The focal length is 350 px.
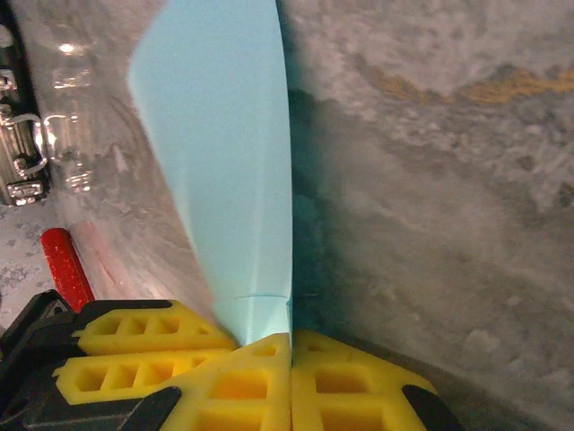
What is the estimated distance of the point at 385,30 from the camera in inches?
2.45

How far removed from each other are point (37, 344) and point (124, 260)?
0.519ft

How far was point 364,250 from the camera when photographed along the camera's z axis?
0.081 m

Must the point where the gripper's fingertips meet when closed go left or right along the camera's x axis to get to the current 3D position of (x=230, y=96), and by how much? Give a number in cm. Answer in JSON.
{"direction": "left", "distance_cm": 1.8}

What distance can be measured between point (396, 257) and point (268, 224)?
44 millimetres

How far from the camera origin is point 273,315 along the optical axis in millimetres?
121

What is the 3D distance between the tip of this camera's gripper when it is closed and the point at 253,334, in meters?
0.046

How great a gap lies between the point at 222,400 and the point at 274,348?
2.2cm

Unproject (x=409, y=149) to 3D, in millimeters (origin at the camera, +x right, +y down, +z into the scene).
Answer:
(23, -12, 65)

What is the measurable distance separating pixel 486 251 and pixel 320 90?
47 millimetres

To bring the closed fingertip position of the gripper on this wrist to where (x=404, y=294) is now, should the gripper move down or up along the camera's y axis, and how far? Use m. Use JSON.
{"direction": "up", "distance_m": 0.018}

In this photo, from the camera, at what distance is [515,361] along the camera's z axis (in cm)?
6.1

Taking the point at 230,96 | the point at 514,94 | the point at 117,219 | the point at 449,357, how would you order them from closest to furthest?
the point at 514,94 → the point at 449,357 → the point at 230,96 → the point at 117,219

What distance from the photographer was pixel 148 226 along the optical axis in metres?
0.208

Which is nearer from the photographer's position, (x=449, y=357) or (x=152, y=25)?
(x=449, y=357)

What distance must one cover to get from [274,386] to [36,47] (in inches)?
15.54

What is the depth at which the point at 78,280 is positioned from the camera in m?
0.496

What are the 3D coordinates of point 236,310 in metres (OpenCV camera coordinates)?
(-0.021, 0.038, 0.142)

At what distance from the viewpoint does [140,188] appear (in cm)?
19.9

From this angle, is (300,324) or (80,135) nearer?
(300,324)

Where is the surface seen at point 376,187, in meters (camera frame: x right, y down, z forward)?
(0.019, -0.006, 0.074)

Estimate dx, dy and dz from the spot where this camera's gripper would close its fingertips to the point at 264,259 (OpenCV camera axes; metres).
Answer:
(-0.009, -0.021, 0.022)

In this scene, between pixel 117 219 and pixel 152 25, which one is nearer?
pixel 152 25

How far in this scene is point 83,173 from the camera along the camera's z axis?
32.1 centimetres

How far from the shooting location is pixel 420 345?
3.02 inches

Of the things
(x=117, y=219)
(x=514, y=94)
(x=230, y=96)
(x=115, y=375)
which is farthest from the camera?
(x=117, y=219)
